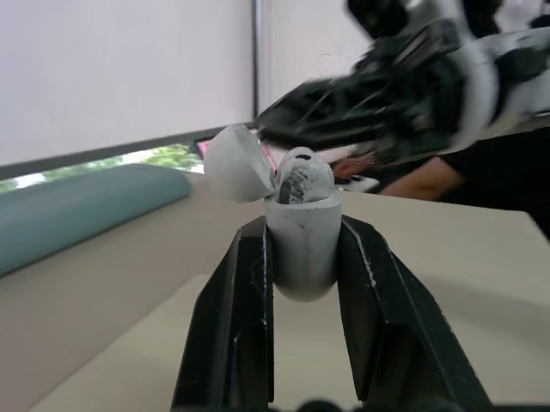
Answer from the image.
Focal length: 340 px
Checking: how far is the spot at pixel (235,291) from my camera right now? Give it in centimetres. Number only.
Answer:
6.4
With the spot at pixel (242,237) as zero, what's the depth of the spot at pixel (434,86)? Give it in centimetres. Number only.
Answer:
8.4
what depth is the case @ (301,244) at
Give it in centimetres. Number only.
Answer:
8.0
